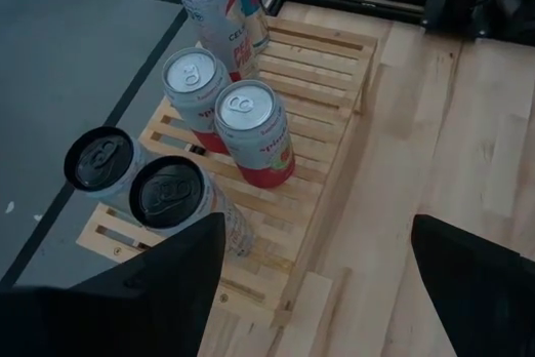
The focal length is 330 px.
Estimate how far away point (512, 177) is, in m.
0.533
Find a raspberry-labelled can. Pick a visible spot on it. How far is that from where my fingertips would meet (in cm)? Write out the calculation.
Where the fingertips would meet: at (327, 233), depth: about 11.0 cm
Raspberry-labelled can: at (195, 75), depth: about 31.3 cm
Ahead = object depth - fingertip depth = 31.3 - 11.0 = 20.3 cm
Right of the fingertips: about -10.6 cm
Down from the fingertips: about -11.4 cm
Straight-line distance = sqrt(ahead^2 + right^2 + down^2) = sqrt(20.3^2 + (-10.6)^2 + (-11.4)^2) = 25.6 cm
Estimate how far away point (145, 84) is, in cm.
179.6
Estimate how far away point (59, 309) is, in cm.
4.1
